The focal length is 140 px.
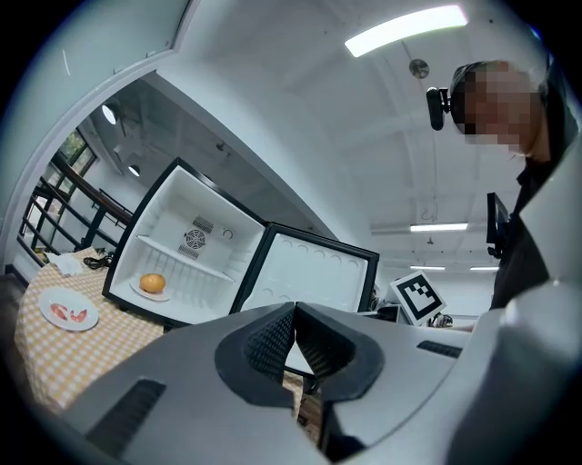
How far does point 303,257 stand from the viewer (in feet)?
1.56

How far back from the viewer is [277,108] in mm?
1629

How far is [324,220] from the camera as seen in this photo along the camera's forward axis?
2.33m

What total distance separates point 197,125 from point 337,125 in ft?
8.53

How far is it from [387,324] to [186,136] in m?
3.43

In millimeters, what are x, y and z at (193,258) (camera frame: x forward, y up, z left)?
(524, -108, 443)

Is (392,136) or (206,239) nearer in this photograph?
(206,239)

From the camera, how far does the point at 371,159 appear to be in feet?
8.03

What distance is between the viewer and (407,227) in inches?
138.70

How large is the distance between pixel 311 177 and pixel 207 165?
2.17 meters

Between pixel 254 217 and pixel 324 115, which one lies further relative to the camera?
pixel 324 115

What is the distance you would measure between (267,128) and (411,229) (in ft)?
10.61

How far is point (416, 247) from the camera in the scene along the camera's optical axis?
3.89m

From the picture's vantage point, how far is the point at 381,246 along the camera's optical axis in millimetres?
4669

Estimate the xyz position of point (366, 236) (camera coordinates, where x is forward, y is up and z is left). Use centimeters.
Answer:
(394.8, -8.1, -226.8)

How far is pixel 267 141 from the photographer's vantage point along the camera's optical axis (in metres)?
1.54

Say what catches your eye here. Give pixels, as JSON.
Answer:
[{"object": "bun", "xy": [153, 284]}]

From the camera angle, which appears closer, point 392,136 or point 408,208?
point 392,136
